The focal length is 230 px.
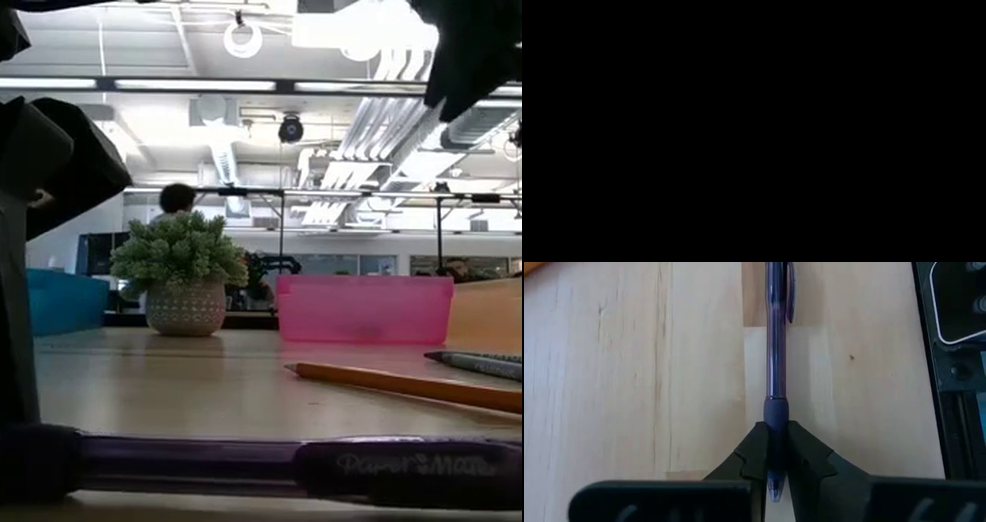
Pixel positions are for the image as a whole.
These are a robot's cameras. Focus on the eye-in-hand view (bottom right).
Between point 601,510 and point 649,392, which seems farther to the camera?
point 649,392

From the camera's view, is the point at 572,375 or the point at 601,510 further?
the point at 572,375

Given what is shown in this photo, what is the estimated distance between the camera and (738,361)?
10.8 centimetres

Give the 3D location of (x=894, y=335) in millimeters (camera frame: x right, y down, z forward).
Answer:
(69, -29, 115)

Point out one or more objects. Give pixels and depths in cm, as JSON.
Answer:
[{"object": "dark purple pen", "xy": [776, 349], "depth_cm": 9.8}]

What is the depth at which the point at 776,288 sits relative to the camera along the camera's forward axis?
101 millimetres

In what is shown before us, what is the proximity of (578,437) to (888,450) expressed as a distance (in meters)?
0.143

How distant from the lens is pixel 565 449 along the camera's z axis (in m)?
0.105

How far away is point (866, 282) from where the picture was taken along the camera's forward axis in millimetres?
118

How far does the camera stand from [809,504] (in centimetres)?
7.2

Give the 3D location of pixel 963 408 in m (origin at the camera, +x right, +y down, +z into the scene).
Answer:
(0.096, 0.007, 0.107)

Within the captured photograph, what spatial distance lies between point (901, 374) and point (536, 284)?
7.19 inches

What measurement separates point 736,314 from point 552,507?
119 mm

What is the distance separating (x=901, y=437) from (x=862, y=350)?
1.78 inches

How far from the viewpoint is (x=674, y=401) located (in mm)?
109

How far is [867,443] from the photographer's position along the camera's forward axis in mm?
109

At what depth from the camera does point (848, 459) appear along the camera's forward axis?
0.108 metres

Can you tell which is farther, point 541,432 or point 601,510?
point 541,432
